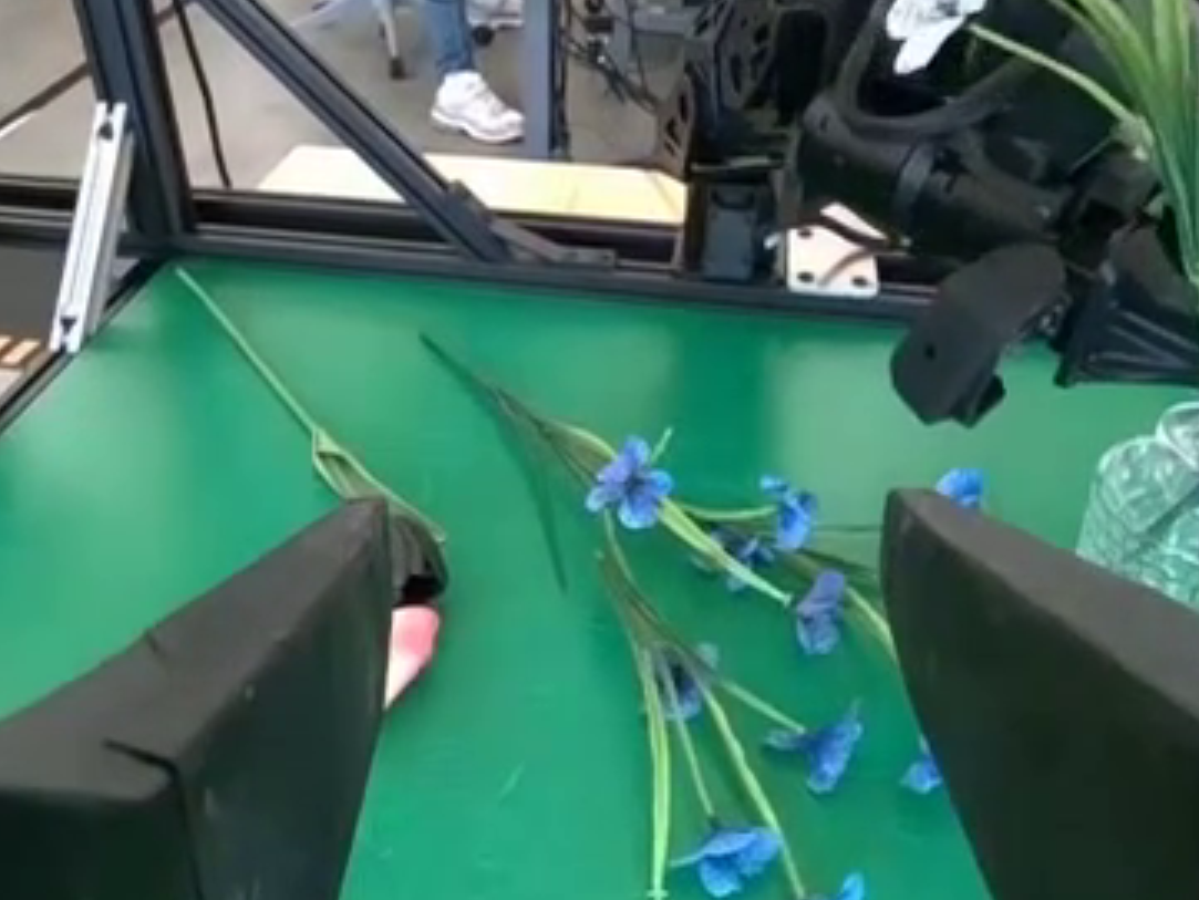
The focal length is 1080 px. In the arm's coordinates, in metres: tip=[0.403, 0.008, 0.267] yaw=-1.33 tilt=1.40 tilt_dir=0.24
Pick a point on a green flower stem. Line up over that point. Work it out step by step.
Green flower stem: pixel (729, 735)
Spot straight below the gripper: below the picture
Offset right in the picture: about 0.066 m
Offset up in the picture: about 0.181 m
Picture right, in the arm's axes = (cos(yaw), sin(yaw)) = (cos(-1.33), sin(-1.33)) = (0.238, -0.971)
Picture up, in the arm's axes = (-sin(yaw), cos(yaw)) = (0.971, 0.238)
Move = offset right * picture right + offset up * picture up = 0.066 * (0.238, -0.971) + 0.181 * (0.971, 0.238) = (0.191, -0.021) m
New position = tip + move = (0.403, 0.008) + (0.191, -0.021) = (0.594, -0.013) m
Distance to move = sqrt(0.191^2 + (-0.021)^2) = 0.192 m
Lined up before moving (within 0.02 m)? 0.192 >= 0.02, so no
